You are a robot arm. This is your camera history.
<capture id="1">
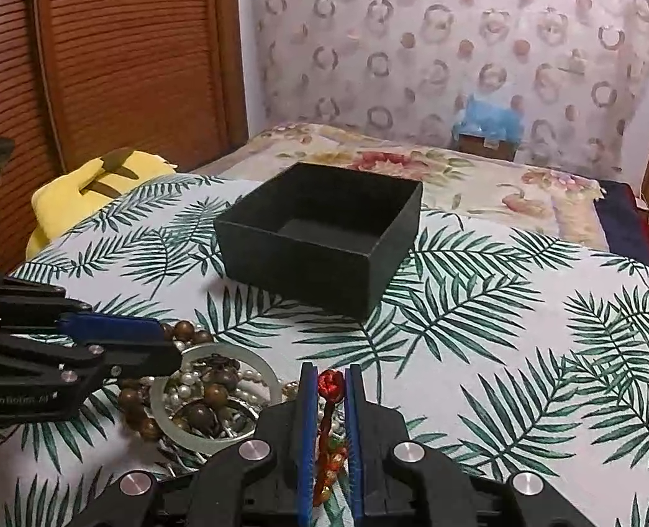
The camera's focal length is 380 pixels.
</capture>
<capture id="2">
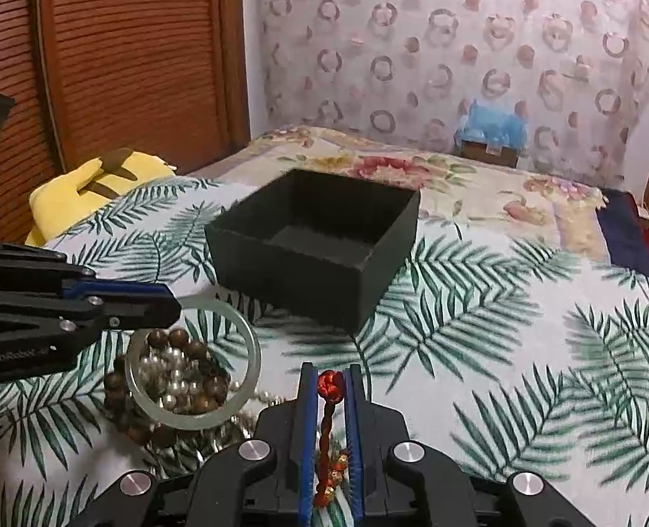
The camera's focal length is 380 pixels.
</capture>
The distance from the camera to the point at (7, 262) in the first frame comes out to seven hundred twenty-four millimetres.
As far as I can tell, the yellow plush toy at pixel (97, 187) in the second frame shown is six hundred ninety-six millimetres from the camera.
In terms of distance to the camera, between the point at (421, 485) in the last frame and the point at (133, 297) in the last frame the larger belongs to the point at (133, 297) in the last frame.
